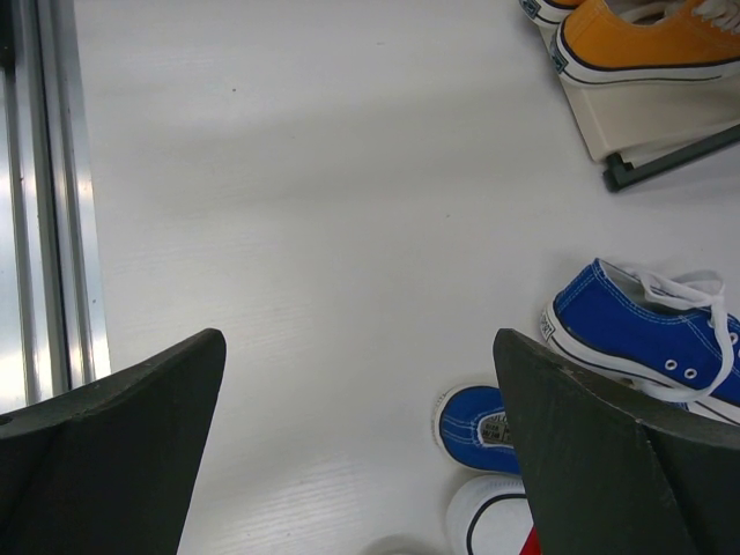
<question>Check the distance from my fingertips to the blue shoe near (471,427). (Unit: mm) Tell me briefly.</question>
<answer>About 188 millimeters straight-line.</answer>
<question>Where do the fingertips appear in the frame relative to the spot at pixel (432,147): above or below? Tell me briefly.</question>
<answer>The fingertips appear below the spot at pixel (432,147) in the frame.</answer>
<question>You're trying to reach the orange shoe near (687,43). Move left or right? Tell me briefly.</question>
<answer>From what I can see, right.</answer>
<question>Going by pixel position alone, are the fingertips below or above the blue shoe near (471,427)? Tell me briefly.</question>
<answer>The fingertips appear above the blue shoe near (471,427) in the photo.</answer>
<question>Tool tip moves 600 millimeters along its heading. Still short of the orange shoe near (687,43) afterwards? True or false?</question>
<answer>false</answer>
